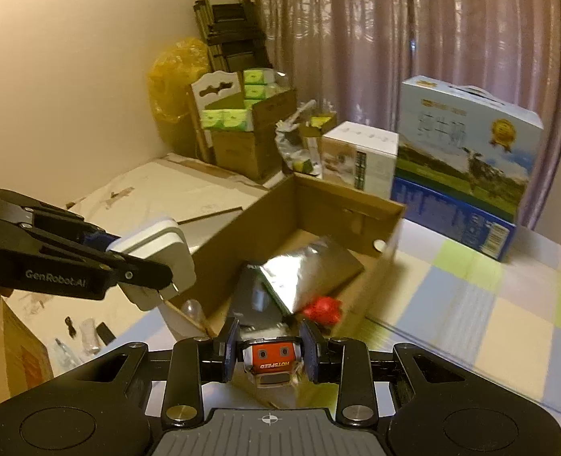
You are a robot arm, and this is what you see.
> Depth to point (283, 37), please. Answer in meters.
Looks like 1.685 m.
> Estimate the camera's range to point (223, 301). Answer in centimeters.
Point (223, 301) sits about 47.0 cm away.
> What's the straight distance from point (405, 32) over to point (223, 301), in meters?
About 1.468 m.
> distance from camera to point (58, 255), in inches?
Looks like 4.6 in.
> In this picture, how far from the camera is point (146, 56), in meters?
The depth is 1.355 m.
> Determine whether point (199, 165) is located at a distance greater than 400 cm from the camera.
No.
